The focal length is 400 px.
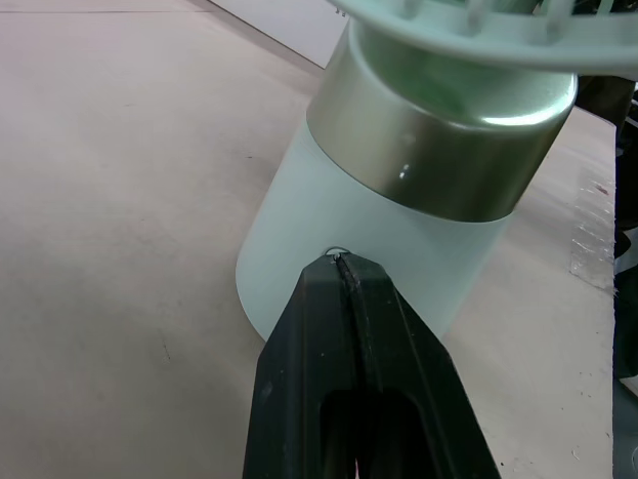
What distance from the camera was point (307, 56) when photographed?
339 millimetres

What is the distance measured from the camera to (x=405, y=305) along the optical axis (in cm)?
7.4

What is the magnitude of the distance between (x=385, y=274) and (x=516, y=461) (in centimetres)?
7.6

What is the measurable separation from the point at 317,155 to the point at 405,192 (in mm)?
26

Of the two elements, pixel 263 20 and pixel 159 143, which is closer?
pixel 159 143

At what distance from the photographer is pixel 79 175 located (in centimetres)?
15.0

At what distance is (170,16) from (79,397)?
1.029 feet

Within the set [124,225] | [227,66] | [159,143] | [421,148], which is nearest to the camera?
[421,148]

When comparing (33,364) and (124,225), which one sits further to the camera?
(124,225)

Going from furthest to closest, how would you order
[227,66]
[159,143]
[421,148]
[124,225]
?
[227,66]
[159,143]
[124,225]
[421,148]

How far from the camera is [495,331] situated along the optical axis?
0.512 feet

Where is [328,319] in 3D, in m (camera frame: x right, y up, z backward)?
(0.002, -0.014, -0.069)

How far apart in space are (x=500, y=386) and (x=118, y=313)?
0.12m

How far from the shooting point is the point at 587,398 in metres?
0.14

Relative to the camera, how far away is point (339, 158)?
0.328 ft

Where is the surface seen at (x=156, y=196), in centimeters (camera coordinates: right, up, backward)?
(-6.4, 1.7, -15.6)

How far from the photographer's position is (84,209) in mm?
139

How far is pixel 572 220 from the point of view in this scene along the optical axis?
26.7 cm

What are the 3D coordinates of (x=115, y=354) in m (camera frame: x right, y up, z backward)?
(-0.053, -0.030, -0.103)

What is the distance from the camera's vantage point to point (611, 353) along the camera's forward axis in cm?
16.8

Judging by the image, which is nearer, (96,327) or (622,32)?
(622,32)

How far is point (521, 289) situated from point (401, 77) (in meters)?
0.14

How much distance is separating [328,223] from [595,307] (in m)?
0.16
